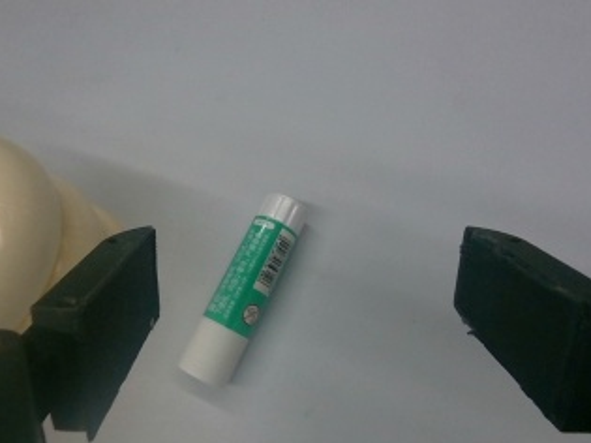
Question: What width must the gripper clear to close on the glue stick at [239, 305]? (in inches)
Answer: I'd say 0.9 inches.

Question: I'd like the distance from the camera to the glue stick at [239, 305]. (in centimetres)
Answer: The glue stick at [239, 305] sits about 18.6 centimetres away.

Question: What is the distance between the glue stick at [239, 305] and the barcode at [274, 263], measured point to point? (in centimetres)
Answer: It's about 2.6 centimetres.

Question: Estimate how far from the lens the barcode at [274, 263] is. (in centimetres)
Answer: Its depth is about 19.4 centimetres.

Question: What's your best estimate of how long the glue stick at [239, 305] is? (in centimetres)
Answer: 9.3 centimetres or so.

